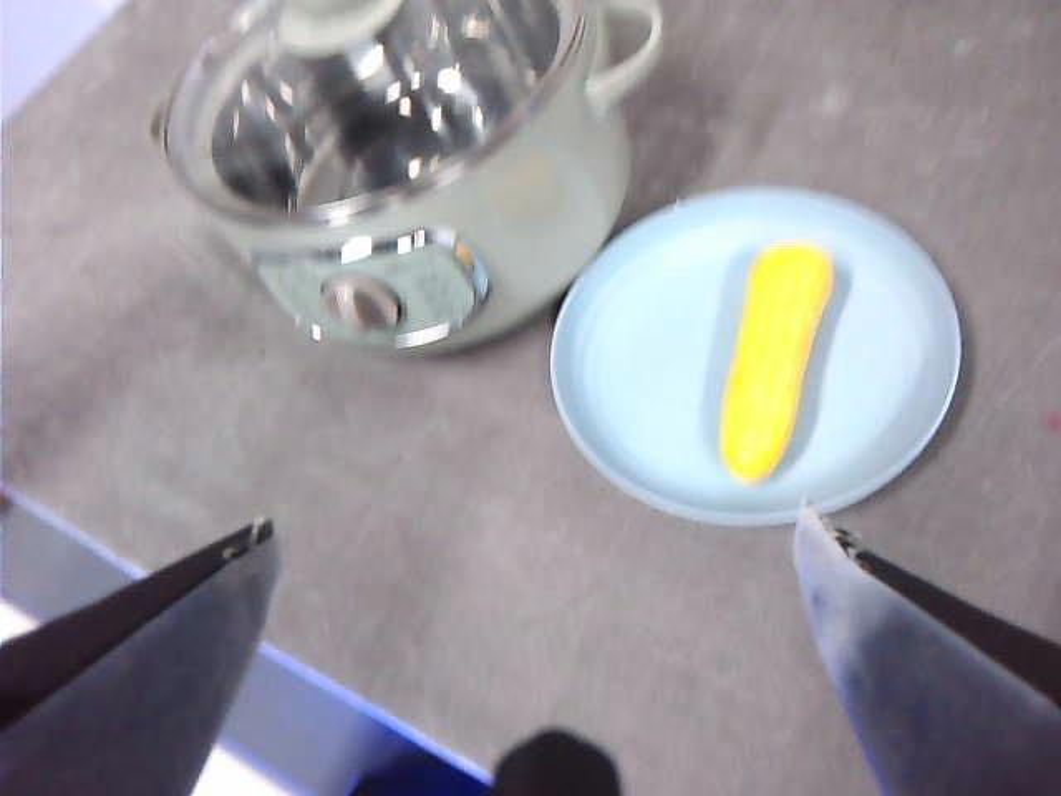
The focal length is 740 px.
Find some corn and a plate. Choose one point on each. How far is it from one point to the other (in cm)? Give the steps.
Corn: at (789, 281), depth: about 37.5 cm
Plate: at (650, 319), depth: about 43.0 cm
Gap across the image: about 6.3 cm
Depth gap = 43.0 - 37.5 = 5.5 cm
Total distance = sqrt(gap across the image^2 + depth gap^2) = sqrt(6.3^2 + 5.5^2) = 8.4 cm
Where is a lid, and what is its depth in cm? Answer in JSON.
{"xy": [329, 108], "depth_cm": 48.2}
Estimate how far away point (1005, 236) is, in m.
0.400
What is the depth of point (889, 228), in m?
0.394
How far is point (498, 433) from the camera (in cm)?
42.5
